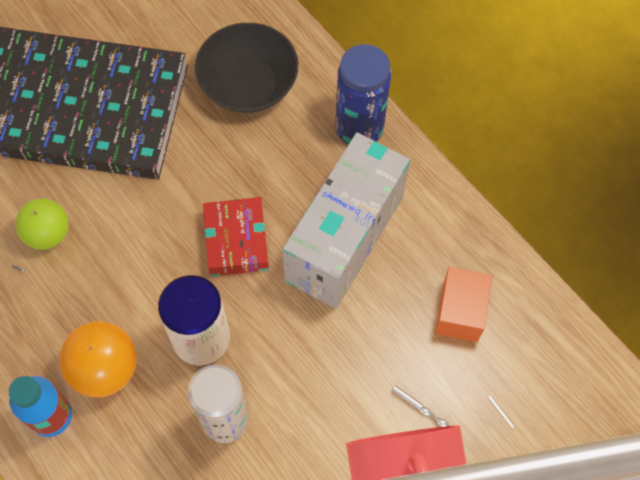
The can @ (194, 319) lies at roughly 39.8 inches from the camera.
Between the point at (514, 71) and the jar @ (362, 93), the one closer to the camera is the jar @ (362, 93).
The point at (219, 235) lies at roughly 45.3 inches from the camera.
The depth of the box @ (235, 236) is 45.3 inches.
Compared with the point at (163, 254), the point at (523, 78) is farther from the lens by 33.8 inches.
The extra depth of the point at (381, 34) over the point at (476, 274) is 37.7 inches.
In the real scene, the point at (523, 78) and the jar @ (362, 93) are separated by 39.5 inches, point to point.
